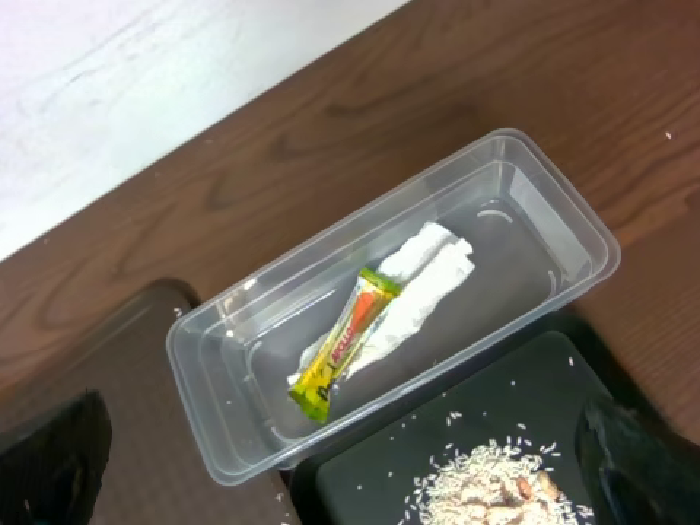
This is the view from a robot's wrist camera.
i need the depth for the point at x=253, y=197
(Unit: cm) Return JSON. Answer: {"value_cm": 51.2}
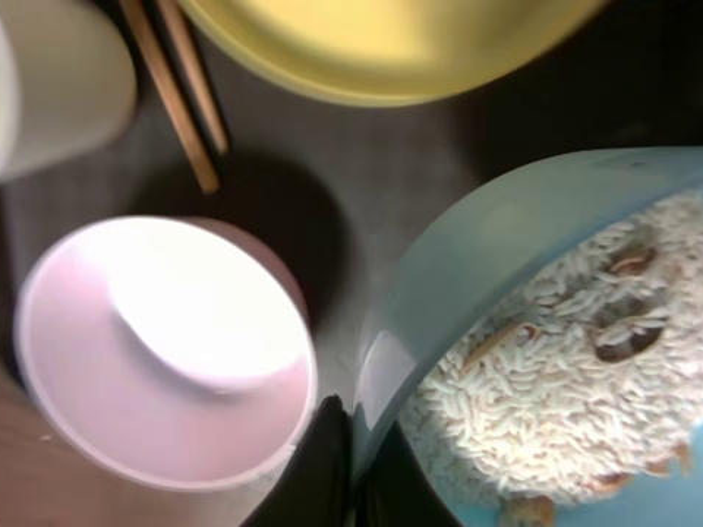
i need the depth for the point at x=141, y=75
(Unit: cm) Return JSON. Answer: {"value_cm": 20.4}
